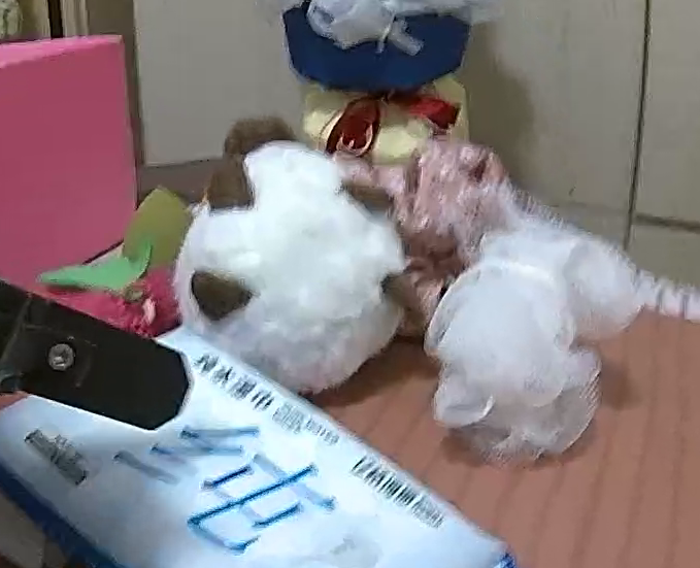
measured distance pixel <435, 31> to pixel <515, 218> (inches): 21.2
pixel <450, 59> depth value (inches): 30.9
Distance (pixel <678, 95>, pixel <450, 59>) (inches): 13.5
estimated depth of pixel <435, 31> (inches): 29.7
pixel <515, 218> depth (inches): 10.6
